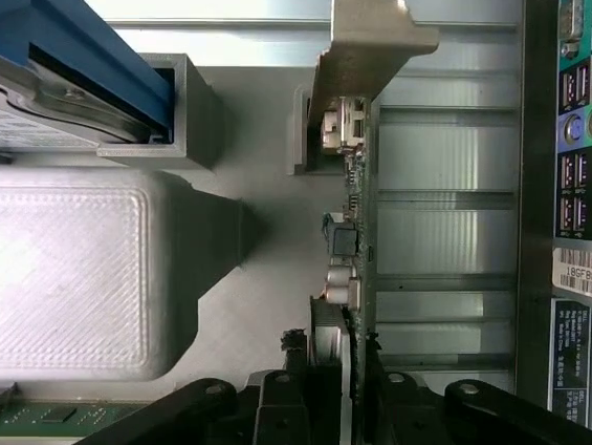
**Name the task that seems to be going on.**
Handling a computer expansion card

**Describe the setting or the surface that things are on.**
Computer hardware is lying on a plain grey surface.

**How far away does the spot at pixel (352, 114) sit from the point where this was shot in cm?**
12.0

**is the spot at pixel (178, 18) more distant from the lens than the white barcode sticker at (585, 276)
(yes/no)**
yes

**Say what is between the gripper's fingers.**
A circuit board with a metal bracket is between the gripper's fingers.

**Which has the larger distance to the camera, the spot at pixel (129, 147) or the spot at pixel (568, 403)?**
spot at pixel (568, 403)

**hey which is further back, the spot at (540, 129) or the spot at pixel (358, 369)**
spot at (540, 129)

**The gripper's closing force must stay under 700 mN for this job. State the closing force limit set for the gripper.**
The gripper's closing force must stay under 700 mN.

